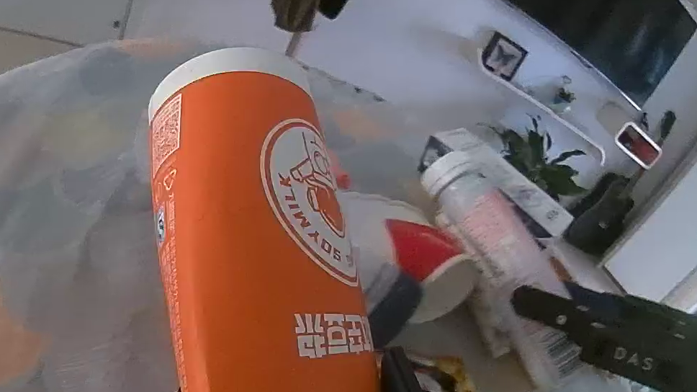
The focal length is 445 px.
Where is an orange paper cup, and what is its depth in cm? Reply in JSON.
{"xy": [260, 279], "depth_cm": 9.6}
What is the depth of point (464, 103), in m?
1.867
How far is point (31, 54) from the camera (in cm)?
152.9
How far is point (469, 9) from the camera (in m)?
1.547
